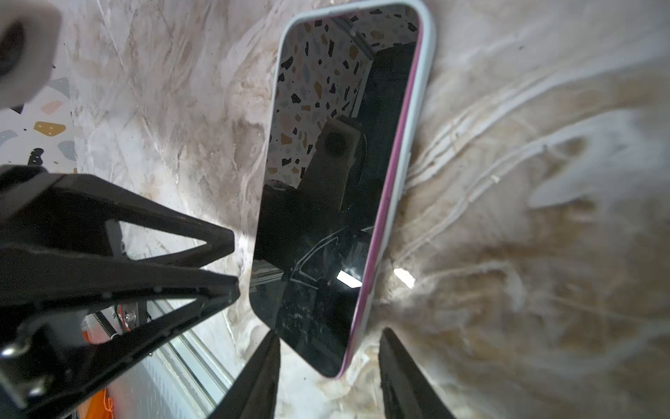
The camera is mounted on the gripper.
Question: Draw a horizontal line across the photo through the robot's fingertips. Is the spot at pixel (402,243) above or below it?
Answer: above

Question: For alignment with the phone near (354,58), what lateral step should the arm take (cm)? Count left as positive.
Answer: -1.2

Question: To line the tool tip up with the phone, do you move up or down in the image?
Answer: up

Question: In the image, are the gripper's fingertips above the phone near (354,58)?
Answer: no

